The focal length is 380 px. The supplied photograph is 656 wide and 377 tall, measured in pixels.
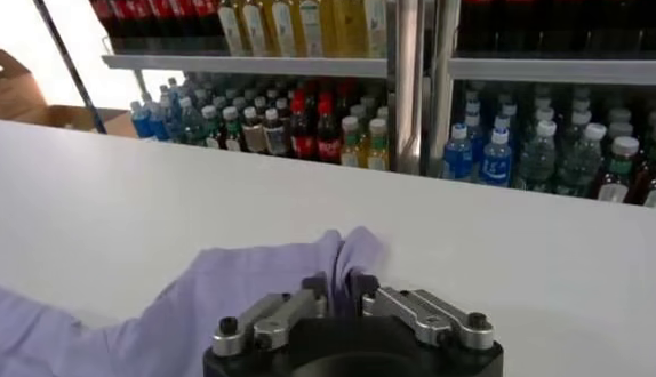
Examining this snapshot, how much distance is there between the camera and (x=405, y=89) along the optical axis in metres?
0.72

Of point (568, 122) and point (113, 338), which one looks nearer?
point (113, 338)

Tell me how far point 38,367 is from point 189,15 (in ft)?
3.02

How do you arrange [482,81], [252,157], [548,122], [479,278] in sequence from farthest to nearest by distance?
[482,81], [548,122], [252,157], [479,278]

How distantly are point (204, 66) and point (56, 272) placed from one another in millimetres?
819

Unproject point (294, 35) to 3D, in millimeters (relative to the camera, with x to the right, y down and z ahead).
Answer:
(-75, -338, 854)

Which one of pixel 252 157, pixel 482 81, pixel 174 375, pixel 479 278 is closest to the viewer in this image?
pixel 174 375

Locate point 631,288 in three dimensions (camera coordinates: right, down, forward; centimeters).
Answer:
(16.3, 5.4, 19.8)

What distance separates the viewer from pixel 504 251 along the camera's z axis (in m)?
0.23

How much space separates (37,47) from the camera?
222.6 centimetres

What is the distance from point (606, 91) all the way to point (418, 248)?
83.4 centimetres

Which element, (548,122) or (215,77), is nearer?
(548,122)

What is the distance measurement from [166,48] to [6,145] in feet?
2.16

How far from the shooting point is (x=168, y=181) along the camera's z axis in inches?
13.62

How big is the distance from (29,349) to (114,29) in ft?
3.58

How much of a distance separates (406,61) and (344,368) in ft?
2.07

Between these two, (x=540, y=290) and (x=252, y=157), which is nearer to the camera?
(x=540, y=290)

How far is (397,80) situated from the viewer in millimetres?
693

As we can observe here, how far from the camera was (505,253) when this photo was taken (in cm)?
22.8

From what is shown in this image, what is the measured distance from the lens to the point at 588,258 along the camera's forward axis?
0.714 ft

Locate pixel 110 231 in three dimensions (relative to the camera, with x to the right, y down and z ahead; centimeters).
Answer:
(-17.0, 3.4, 29.5)

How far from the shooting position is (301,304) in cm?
18.5

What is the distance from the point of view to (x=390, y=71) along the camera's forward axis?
27.55 inches
